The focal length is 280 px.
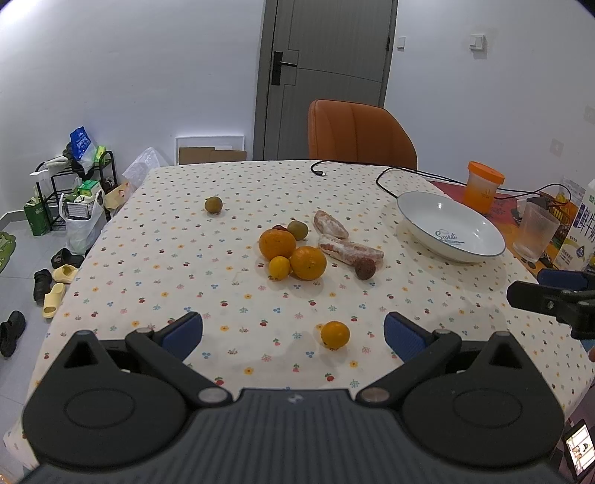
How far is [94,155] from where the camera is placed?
1.386m

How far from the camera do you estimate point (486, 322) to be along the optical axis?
0.273m

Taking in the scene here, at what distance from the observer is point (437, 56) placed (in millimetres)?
1093

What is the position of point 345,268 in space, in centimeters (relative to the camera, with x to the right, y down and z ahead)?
(6.2, 2.3, 33.8)

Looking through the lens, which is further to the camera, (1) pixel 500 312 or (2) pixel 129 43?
(2) pixel 129 43

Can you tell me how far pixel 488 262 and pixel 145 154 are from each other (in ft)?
5.751

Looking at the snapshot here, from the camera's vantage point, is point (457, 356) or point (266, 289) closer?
point (457, 356)

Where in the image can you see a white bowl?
(450, 238)

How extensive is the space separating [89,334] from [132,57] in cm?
193.9

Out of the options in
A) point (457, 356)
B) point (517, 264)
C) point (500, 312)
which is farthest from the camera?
point (517, 264)

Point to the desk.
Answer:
(167, 238)

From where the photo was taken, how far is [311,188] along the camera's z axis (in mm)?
529

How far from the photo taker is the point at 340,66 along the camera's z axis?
5.051 feet

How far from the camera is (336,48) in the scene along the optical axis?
1.460 m

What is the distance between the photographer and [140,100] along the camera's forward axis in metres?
1.397

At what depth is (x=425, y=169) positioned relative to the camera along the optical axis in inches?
55.11

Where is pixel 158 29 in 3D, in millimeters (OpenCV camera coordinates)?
(-847, -1361, 1154)

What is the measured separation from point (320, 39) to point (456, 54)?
2.877 feet

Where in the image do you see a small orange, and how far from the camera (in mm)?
(335, 335), 230 mm

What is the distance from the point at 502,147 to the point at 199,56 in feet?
5.627
